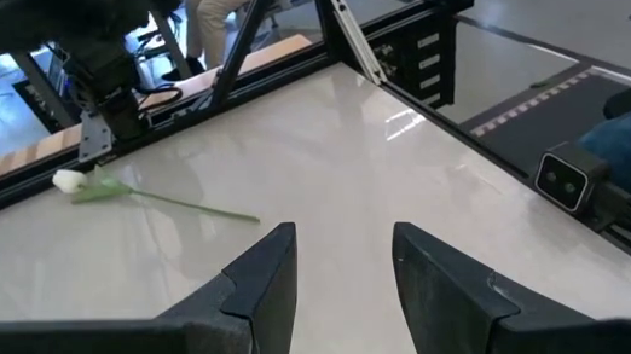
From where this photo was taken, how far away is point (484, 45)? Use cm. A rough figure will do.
About 225 centimetres

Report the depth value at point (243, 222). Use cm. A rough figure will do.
About 44 centimetres

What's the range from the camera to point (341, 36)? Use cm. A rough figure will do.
About 65 centimetres

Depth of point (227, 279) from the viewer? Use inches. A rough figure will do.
About 3 inches

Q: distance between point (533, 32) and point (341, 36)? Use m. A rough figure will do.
About 2.06 metres

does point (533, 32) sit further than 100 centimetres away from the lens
Yes

